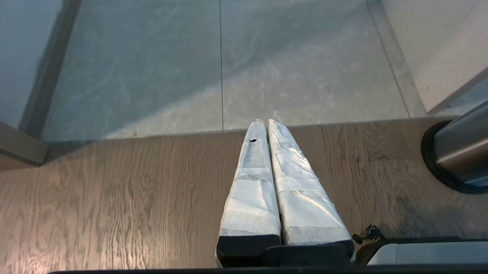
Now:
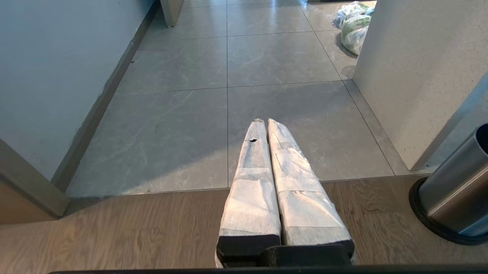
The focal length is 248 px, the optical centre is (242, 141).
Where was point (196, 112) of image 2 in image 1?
[183, 36]
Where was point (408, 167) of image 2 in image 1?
[426, 109]
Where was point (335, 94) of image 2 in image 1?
[352, 12]
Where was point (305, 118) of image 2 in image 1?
[313, 45]
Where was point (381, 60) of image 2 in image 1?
out of view
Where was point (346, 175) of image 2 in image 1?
[355, 117]
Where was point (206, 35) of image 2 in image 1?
out of view
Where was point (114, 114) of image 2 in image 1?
[84, 38]
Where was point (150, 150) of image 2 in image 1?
[132, 85]
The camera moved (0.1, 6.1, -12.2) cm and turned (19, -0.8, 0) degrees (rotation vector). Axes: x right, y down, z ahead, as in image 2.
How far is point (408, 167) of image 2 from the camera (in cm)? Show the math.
Same point in image 1: (426, 109)
Lens distortion: small
With the camera's turn undone = (426, 109) rotated by (-19, 0.8, 0) degrees = (434, 192)
Disparity in x = 434 - 408 = 26 px
Pixels from centre = 434 - 242 = 192 px
Depth = (focal length · move right - pixels from centre · move ahead) / disparity = (248 · 0.1 - 192 · (-12.2)) / 26 = (24.8 - (-2342.4)) / 26 = 2367.2 / 26 = 91.0 cm
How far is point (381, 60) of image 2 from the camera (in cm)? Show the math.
Same point in image 1: out of view, so can't triangulate
Depth by eye ≈ 102.6 cm
